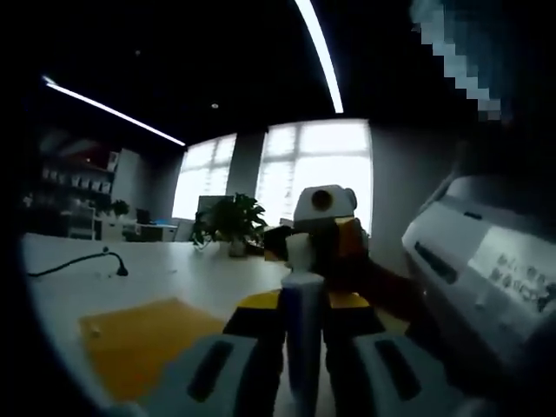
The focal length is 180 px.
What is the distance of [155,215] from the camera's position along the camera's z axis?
12.936 feet

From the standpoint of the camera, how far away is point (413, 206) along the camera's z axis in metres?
2.195

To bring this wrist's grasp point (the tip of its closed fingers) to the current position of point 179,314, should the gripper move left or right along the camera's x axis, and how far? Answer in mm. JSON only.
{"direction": "left", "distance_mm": 202}

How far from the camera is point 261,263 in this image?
954 mm

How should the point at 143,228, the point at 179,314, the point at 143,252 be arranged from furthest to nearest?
the point at 143,228, the point at 143,252, the point at 179,314

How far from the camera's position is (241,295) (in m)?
0.459

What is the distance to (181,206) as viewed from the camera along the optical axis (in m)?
3.848

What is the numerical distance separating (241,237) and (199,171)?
11.475 feet

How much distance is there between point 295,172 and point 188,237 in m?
1.985

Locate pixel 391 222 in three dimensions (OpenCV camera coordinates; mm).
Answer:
(1327, 125, 2303)

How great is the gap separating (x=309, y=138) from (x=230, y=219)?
242.5 cm

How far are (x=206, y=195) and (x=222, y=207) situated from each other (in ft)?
8.271

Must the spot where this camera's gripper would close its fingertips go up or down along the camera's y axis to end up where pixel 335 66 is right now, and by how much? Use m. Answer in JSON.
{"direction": "up", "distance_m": 2.166}

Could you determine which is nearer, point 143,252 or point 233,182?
point 143,252

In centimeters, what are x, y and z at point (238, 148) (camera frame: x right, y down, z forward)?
(-116.5, -133.0, 340.2)

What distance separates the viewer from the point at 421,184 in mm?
2169

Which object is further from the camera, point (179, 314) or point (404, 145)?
point (404, 145)

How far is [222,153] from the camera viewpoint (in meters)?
3.550

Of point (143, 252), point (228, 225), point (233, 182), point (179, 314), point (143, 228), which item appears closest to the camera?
point (179, 314)

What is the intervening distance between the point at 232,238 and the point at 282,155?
2391 mm

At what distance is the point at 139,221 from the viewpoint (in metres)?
2.257

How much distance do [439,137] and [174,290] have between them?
3442 millimetres

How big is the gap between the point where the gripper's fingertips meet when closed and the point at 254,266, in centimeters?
80.0

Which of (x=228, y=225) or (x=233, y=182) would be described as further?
(x=233, y=182)

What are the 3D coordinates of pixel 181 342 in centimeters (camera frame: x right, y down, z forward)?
(-15.9, 17.8, 16.7)

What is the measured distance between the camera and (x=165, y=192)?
3.944m

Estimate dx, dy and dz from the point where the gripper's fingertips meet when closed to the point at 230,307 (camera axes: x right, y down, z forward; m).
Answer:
(-0.153, 0.171, 0.250)
